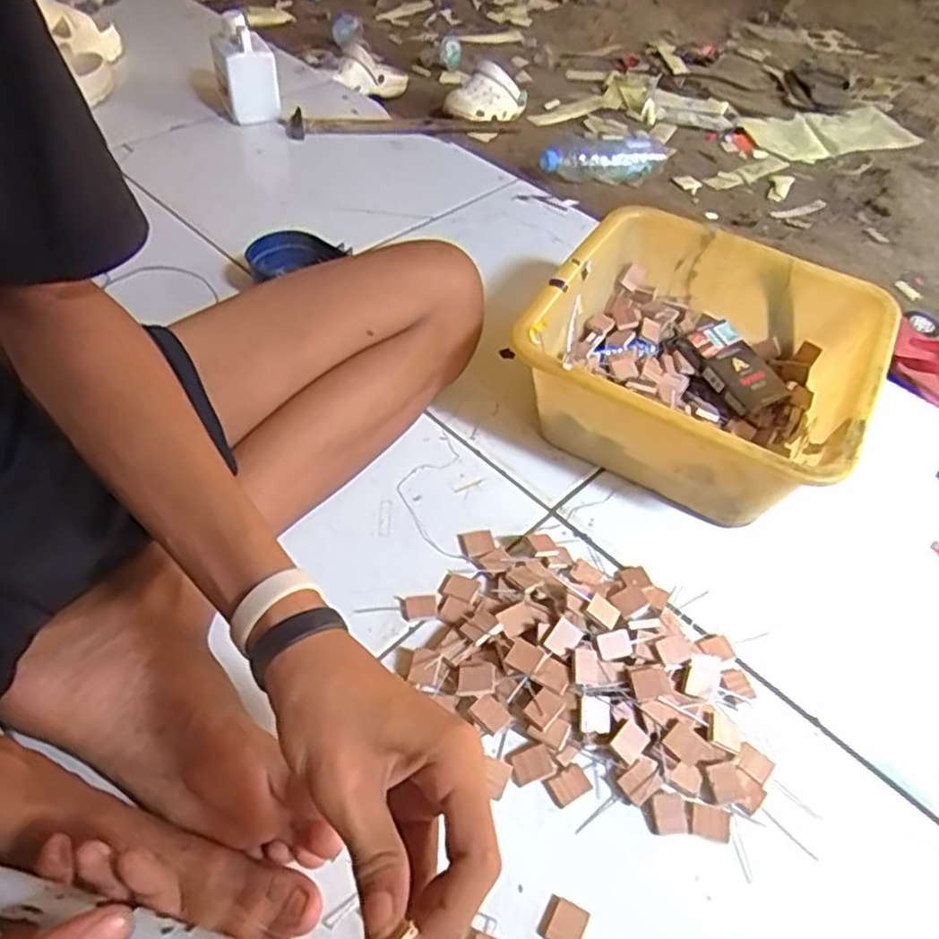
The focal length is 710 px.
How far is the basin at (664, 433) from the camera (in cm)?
63.8
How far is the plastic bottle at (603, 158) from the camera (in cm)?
125.5
